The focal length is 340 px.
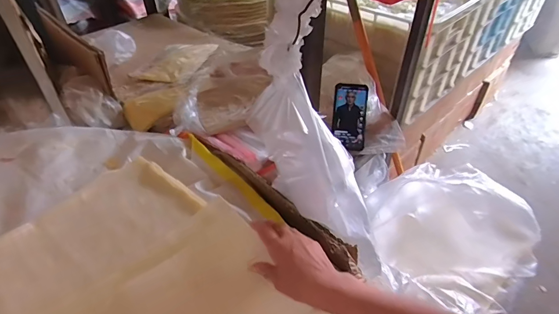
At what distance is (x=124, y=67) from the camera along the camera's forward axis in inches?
41.44

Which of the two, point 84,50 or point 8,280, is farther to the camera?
point 84,50

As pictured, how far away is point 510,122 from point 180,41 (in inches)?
62.49

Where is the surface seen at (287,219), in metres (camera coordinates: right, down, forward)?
(0.014, 0.108, 0.575)

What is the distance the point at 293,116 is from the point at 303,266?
0.18 m

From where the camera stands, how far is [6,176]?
68.1 cm

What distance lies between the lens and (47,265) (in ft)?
1.69

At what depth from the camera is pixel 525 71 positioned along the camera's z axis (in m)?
2.34

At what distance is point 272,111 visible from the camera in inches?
16.21

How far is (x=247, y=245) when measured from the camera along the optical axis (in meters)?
0.50

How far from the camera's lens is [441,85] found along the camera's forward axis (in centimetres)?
107.0

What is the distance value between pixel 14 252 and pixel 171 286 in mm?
262

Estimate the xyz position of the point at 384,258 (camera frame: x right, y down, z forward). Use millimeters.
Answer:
(251, 242, 793)

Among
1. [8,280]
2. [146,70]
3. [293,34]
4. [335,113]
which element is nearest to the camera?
[293,34]

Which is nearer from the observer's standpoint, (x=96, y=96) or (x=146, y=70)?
(x=96, y=96)

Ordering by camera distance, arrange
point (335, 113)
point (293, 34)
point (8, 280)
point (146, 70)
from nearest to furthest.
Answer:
point (293, 34), point (8, 280), point (335, 113), point (146, 70)

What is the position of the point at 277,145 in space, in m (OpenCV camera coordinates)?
(-0.003, -0.015, 0.451)

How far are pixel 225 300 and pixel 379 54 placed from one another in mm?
731

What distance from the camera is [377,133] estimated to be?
0.78m

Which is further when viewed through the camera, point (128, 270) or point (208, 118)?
point (208, 118)

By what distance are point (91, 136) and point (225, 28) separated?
0.77m

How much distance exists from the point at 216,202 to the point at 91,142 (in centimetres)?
39.1

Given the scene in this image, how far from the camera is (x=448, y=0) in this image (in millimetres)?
1021
